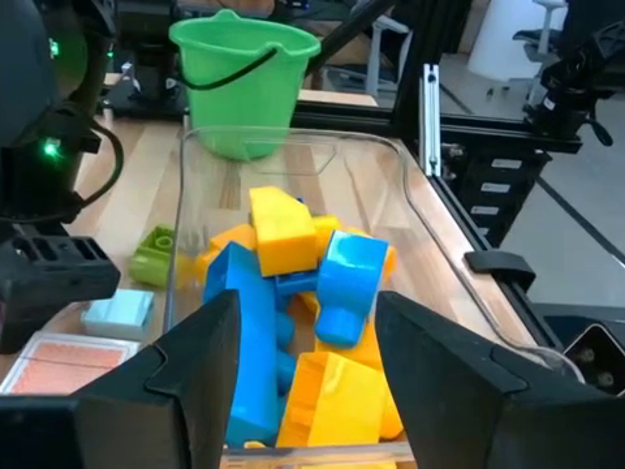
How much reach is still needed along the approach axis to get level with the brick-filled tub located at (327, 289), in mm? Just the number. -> 117
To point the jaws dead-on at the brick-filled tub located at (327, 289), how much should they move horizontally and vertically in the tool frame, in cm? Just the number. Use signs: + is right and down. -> +1.9, +5.3
